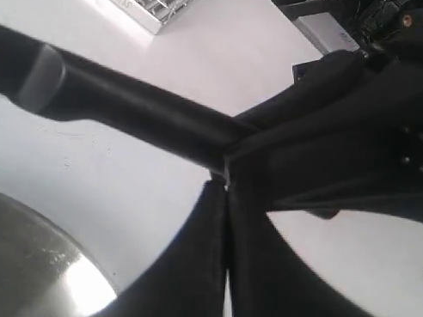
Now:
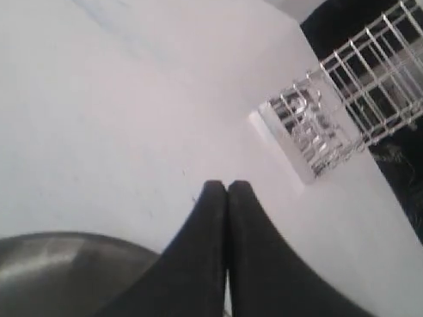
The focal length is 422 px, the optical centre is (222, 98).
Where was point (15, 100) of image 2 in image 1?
out of view
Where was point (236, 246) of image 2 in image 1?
on the gripper
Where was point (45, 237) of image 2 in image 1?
out of view
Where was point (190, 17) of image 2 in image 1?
out of view
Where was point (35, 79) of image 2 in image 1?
out of view
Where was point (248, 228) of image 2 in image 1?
on the gripper
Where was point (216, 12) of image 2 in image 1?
out of view
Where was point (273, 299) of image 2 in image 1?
on the gripper
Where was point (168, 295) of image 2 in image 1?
on the gripper
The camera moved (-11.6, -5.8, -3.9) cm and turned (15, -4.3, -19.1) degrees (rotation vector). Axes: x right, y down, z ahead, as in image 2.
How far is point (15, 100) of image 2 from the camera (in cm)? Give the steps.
In image 1: out of view, so can't triangulate
Depth ≈ 23.7 cm
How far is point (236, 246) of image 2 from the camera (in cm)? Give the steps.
In image 1: it moves with the camera, so can't triangulate
Depth ≈ 8.3 cm
